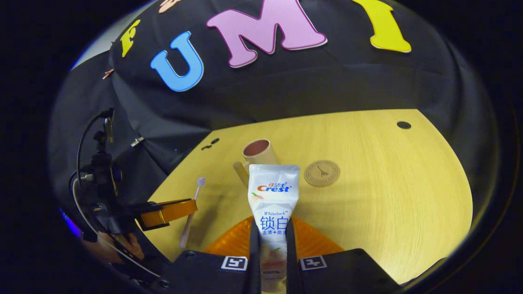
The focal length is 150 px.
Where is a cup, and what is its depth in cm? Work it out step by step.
Pixel: (257, 147)
Edge pixels: (236, 172), (272, 147)
Size in pixels = √((272 − 236)² + (172 − 147)²) = 44 px
Physical size ≈ 10.7 cm
Distance from the camera = focal length × physical size / size in pixels = 150 × 10.7 / 44 = 36.5 cm
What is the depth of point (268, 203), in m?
0.128
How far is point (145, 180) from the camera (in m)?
0.819
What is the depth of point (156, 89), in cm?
64.8
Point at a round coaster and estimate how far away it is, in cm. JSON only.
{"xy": [321, 173], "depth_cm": 35.1}
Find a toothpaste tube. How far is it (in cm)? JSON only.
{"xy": [273, 178], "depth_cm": 13.8}
